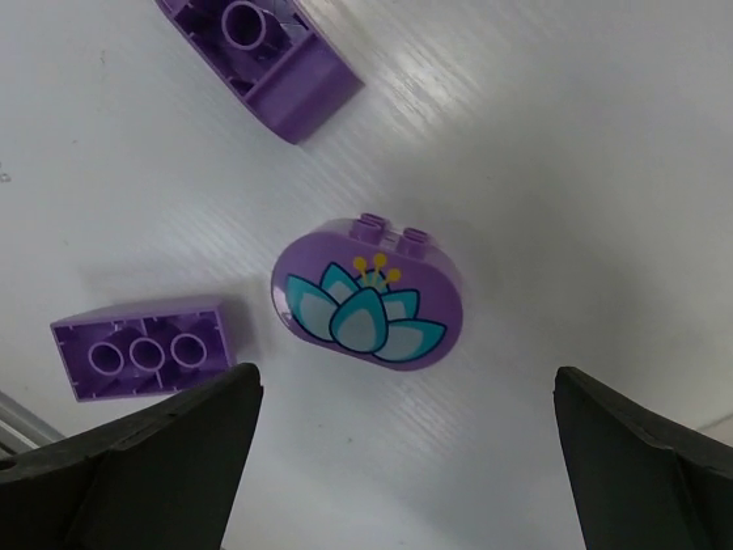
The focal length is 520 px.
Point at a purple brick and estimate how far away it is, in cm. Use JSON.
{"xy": [144, 347], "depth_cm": 18.5}
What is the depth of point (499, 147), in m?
0.18
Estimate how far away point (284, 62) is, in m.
0.15
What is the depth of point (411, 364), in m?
0.17
